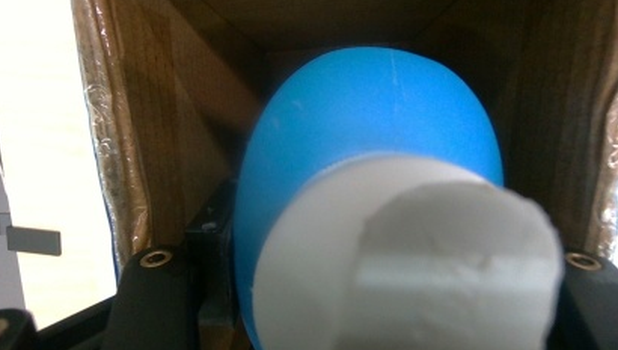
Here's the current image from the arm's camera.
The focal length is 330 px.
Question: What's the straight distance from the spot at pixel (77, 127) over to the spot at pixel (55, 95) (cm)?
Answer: Looks like 2.9 cm.

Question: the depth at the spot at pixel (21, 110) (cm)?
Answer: The spot at pixel (21, 110) sits about 25.7 cm away.

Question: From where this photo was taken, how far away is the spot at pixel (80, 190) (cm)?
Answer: It's roughly 26.7 cm from the lens.

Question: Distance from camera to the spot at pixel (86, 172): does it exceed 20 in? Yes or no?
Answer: No

